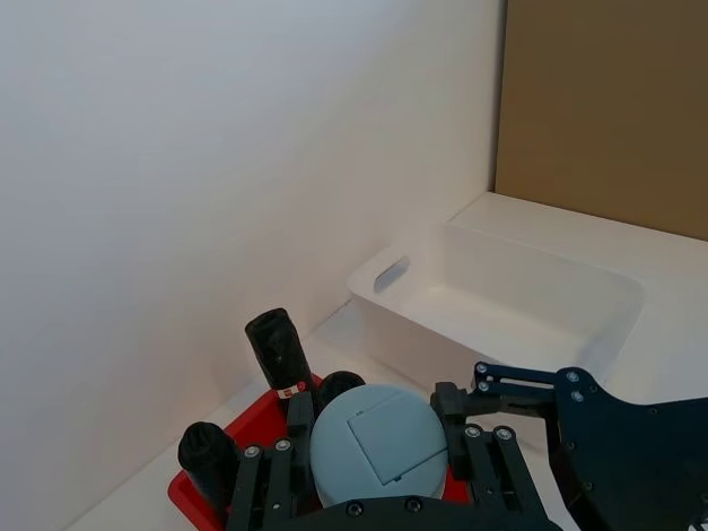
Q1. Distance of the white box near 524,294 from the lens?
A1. Around 59.7 centimetres.

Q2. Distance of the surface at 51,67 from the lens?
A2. Around 32.0 centimetres.

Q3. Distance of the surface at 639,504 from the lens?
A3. Around 16.6 centimetres.

